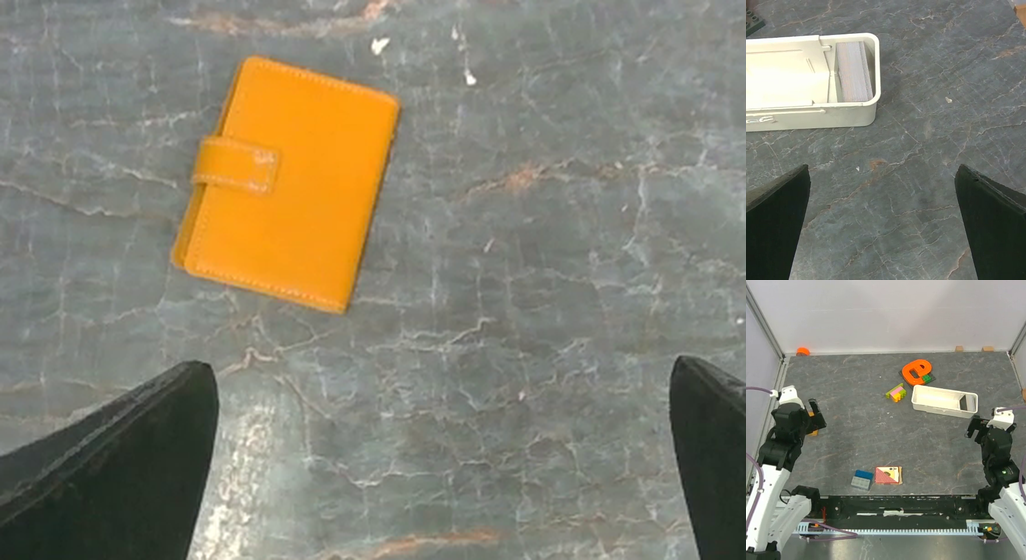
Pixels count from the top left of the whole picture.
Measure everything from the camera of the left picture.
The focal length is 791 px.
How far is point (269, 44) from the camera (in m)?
0.382
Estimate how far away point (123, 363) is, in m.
0.345
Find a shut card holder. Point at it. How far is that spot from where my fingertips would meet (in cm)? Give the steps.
Where the fingertips would meet: at (440, 378), depth ≈ 14.9 cm
Shut card holder: at (290, 185), depth ≈ 34.9 cm
Forward = object depth − fingertip depth = 34.9 − 14.9 = 20.0 cm
Right of the fingertips ≈ -6.9 cm
Down from the fingertips ≈ -6.0 cm
Straight-line distance = √(forward² + right² + down²) = √(20.0² + (-6.9)² + (-6.0)²) = 22.0 cm
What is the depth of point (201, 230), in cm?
33.9
